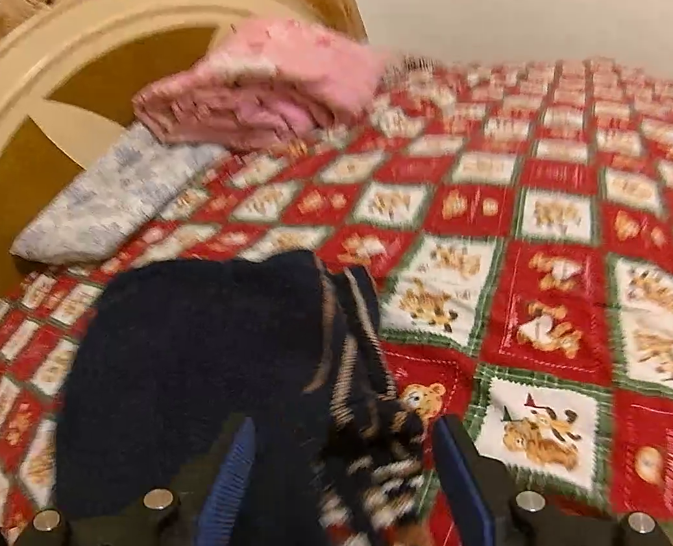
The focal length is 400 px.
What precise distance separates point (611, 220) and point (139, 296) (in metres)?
0.448

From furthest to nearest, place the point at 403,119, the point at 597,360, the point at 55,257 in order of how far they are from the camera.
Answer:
the point at 403,119, the point at 55,257, the point at 597,360

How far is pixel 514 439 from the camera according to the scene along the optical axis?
0.202m

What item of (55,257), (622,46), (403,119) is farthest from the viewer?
(622,46)

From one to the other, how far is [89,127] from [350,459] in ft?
2.962

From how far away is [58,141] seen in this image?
67.9 cm

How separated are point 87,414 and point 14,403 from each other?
0.277 meters

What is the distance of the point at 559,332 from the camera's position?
0.254m

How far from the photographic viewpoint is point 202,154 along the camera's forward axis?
77.6 centimetres

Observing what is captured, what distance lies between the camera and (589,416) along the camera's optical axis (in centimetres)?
19.5

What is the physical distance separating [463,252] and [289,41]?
2.441 feet

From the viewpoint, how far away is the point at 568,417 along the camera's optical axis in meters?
0.200

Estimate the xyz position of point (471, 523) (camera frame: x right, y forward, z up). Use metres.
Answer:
(0.029, 0.070, -0.053)

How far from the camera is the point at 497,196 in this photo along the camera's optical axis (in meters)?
0.421

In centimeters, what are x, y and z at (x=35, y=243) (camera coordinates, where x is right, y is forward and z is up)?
(-57.5, 60.3, 7.5)

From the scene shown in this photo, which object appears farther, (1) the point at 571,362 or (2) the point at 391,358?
(2) the point at 391,358

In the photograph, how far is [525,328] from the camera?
0.873ft

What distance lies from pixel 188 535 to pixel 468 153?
564mm

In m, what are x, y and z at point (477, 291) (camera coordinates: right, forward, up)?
(0.115, 0.311, -0.014)

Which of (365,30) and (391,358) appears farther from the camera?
(365,30)

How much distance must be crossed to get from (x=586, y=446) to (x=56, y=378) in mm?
497

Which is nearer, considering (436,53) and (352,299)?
(352,299)

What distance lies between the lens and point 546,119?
1.981 feet
